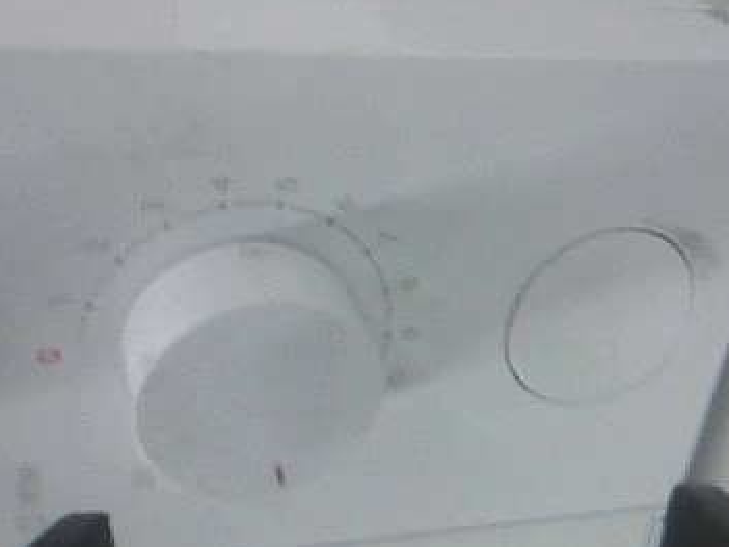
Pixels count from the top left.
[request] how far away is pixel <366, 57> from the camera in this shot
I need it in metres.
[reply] 0.146 m
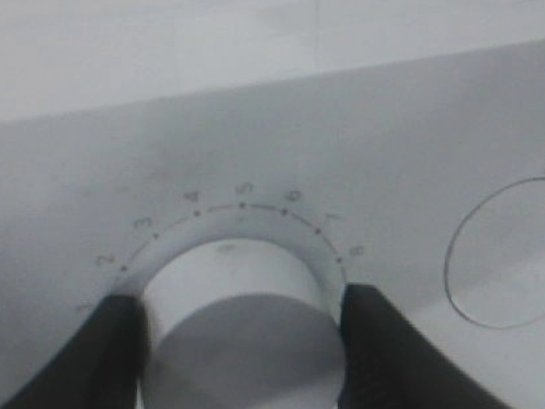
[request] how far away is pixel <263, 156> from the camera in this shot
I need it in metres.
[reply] 0.117 m
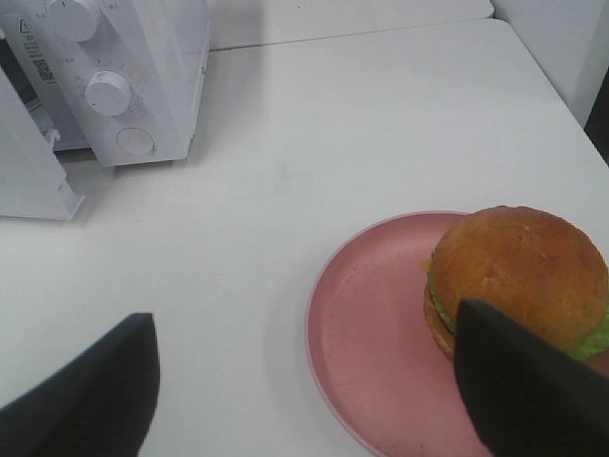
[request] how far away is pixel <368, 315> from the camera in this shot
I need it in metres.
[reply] 0.393 m
